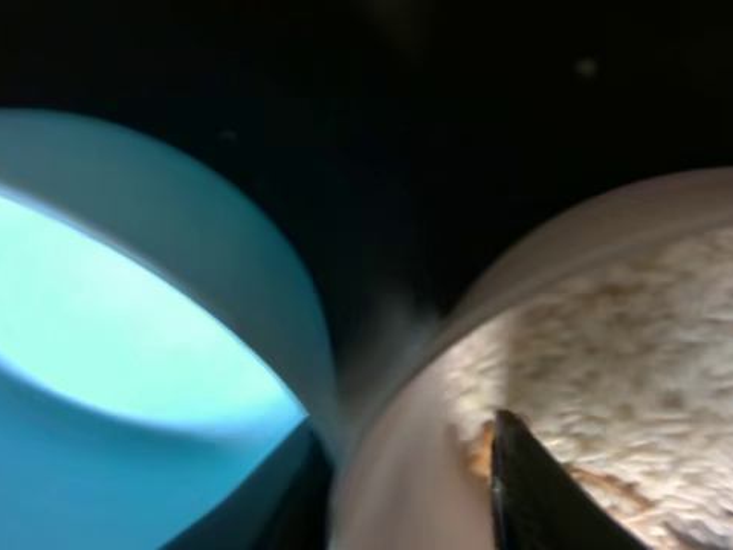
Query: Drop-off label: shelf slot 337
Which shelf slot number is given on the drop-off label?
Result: The label gives shelf slot 337.
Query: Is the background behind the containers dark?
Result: Yes, the background is almost black.
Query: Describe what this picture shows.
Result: A blue round container and a beige round container holding something pale and rough-textured sit side by side against a dark background, with dark gripper fingers at the bottom edge.
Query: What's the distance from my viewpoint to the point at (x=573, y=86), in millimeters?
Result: 81mm
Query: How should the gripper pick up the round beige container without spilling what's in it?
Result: Grip it gently by the rim and keep it level as it is lifted.
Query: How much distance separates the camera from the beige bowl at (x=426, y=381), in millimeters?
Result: 101mm
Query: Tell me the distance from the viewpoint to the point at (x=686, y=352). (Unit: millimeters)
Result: 91mm
